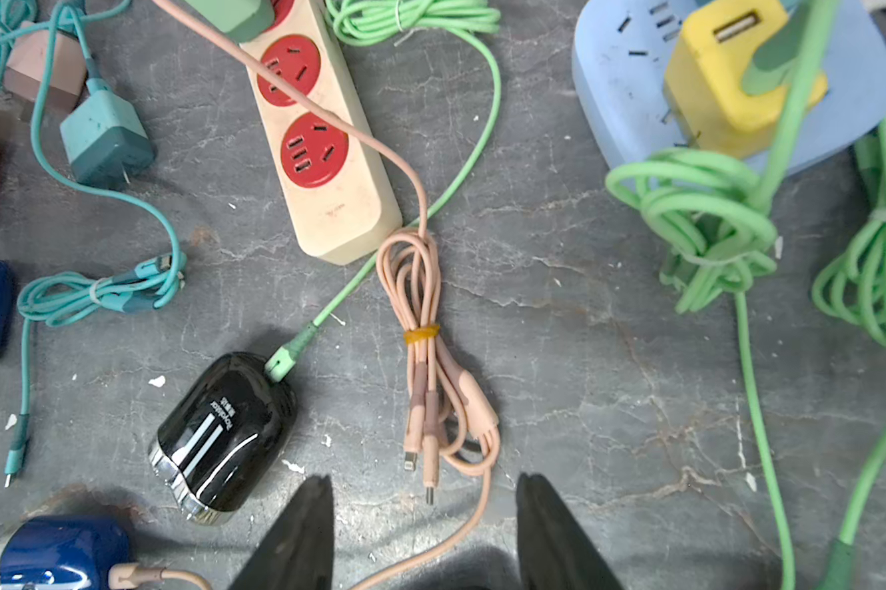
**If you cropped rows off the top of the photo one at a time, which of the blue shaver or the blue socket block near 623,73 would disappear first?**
The blue socket block

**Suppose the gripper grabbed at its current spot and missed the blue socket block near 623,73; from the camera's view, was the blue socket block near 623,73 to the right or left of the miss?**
Right

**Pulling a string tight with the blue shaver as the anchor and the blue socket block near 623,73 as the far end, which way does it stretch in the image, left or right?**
Right

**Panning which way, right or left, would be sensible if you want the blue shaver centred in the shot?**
Left

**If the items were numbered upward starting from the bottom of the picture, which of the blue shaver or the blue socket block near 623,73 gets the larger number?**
The blue socket block

